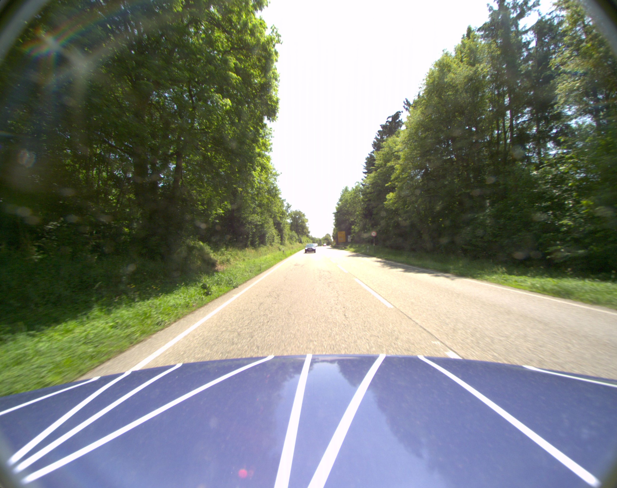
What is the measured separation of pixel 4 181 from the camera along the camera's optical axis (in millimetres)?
5692

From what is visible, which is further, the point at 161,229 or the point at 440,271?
the point at 440,271

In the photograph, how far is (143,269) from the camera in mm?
8356

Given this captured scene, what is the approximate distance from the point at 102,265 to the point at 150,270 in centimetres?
148

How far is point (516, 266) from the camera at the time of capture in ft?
38.5

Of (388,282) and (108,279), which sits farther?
(388,282)

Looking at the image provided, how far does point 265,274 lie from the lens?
1204cm

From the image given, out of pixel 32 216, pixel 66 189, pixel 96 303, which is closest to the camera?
pixel 96 303

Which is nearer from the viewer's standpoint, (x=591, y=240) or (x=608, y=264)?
(x=608, y=264)

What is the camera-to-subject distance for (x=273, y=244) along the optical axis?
38.5 m

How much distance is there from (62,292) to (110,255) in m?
3.35

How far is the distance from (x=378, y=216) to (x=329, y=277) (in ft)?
71.5

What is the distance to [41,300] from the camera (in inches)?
196

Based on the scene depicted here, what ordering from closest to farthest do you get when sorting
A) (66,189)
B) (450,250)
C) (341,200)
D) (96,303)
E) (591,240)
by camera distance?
(96,303) < (591,240) < (66,189) < (450,250) < (341,200)

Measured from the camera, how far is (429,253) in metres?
17.9

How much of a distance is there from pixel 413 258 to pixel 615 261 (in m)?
12.2

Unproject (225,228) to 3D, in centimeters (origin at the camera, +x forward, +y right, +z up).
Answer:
(1976, -771, 160)

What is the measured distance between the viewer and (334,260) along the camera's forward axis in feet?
65.3

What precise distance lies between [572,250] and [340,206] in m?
67.2

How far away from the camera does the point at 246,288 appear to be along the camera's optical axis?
8.28 meters

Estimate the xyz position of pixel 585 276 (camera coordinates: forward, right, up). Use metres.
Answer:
(8.37, 10.65, -1.15)

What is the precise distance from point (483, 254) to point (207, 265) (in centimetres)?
1785

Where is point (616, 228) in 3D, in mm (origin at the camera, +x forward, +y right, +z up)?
(7134, 10109, 574)
